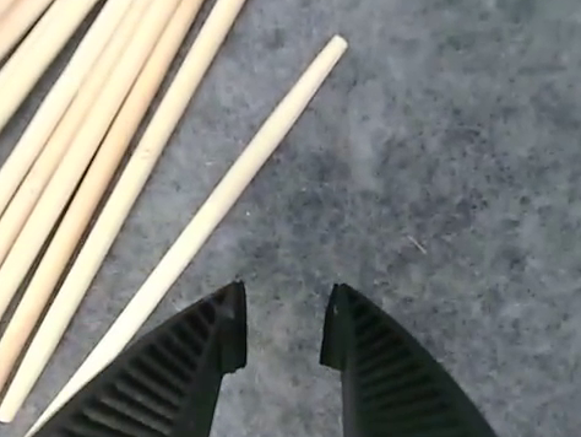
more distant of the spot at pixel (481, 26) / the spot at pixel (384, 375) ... the spot at pixel (481, 26)
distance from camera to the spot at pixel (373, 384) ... 0.098 m
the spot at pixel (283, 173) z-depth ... 0.134 m
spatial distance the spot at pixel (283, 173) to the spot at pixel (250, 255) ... 0.022 m
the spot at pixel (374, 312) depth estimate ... 0.118 m
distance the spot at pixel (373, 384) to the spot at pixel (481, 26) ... 0.085 m
